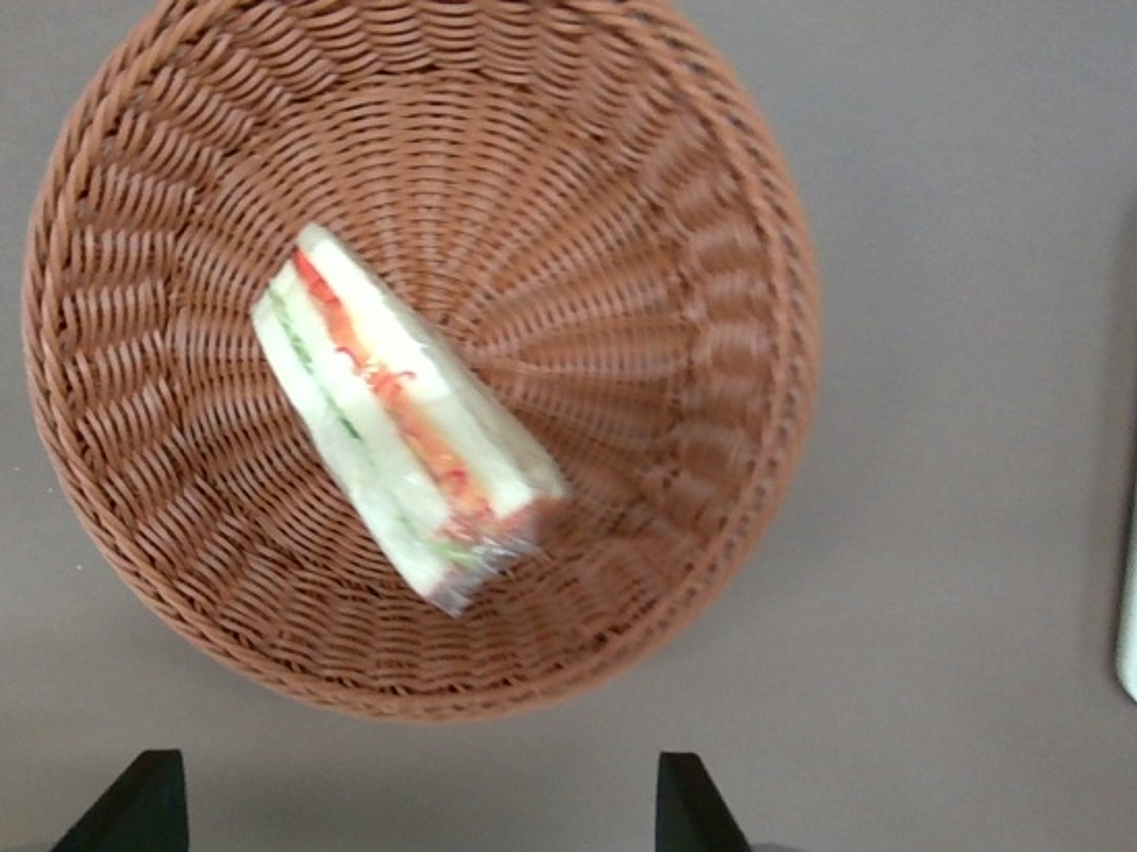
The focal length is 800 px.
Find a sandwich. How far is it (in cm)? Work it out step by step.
Position in the image: (406, 418)
Edge pixels: (331, 472), (455, 356)
Span in pixels = sqrt((455 - 331)^2 + (472 - 356)^2) = 170 px
Actual span ≈ 5.6 cm
Distance = focal length * actual span / span in pixels = 800 * 5.6 / 170 = 26.4 cm
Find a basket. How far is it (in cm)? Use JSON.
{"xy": [648, 249], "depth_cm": 32.2}
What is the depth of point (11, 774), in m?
0.410
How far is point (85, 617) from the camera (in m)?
0.384
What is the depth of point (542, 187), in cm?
31.4
